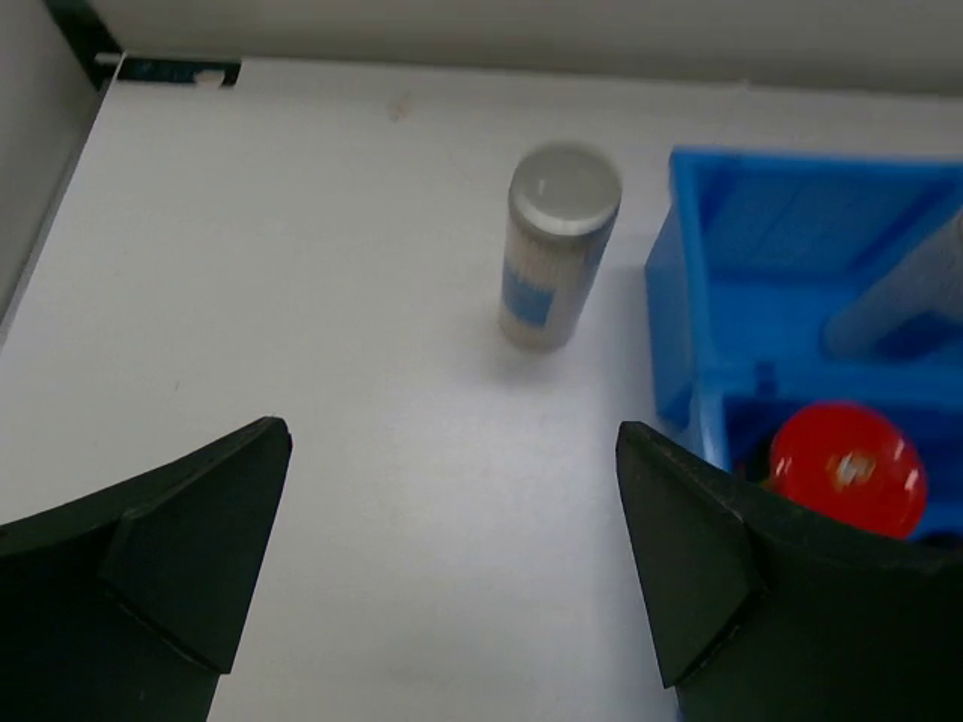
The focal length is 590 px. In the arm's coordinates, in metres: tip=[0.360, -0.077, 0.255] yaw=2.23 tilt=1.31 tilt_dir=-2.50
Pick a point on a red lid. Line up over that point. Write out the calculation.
Red lid: pixel (840, 459)
Spot straight below the gripper: (450, 555)
Gap right in the picture ≈ 0.173 m
Gap up in the picture ≈ 0.024 m
Picture right, in the arm's axes = (cos(yaw), sin(yaw)) = (cos(2.23), sin(2.23)) = (-0.612, 0.790)
Picture up, in the arm's axes = (-sin(yaw), cos(yaw)) = (-0.790, -0.612)
Move = gap right × picture right + gap up × picture up = 0.173 × (-0.612, 0.790) + 0.024 × (-0.790, -0.612) = (-0.125, 0.122) m
Target = tip + move = (0.360, -0.077) + (-0.125, 0.122) = (0.235, 0.045) m
Length of the move = √((-0.125)² + 0.122²) = 0.175 m
Lined up to begin with (within 0.02 m)? 0.175 ≥ 0.02, so no
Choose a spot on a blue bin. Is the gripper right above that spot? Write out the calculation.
Blue bin: pixel (771, 241)
Spot straight below the gripper: (450, 555)
Gap right in the picture ≈ 0.230 m
Gap up in the picture ≈ 0.214 m
Picture right, in the arm's axes = (cos(yaw), sin(yaw)) = (cos(2.23), sin(2.23)) = (-0.612, 0.790)
Picture up, in the arm's axes = (-sin(yaw), cos(yaw)) = (-0.790, -0.612)
Move = gap right × picture right + gap up × picture up = 0.230 × (-0.612, 0.790) + 0.214 × (-0.790, -0.612) = (-0.310, 0.051) m
Target = tip + move = (0.360, -0.077) + (-0.310, 0.051) = (0.050, -0.026) m
Length of the move = √((-0.310)² + 0.051²) = 0.314 m
Lined up (within 0.02 m)? 0.314 ≥ 0.02, so no
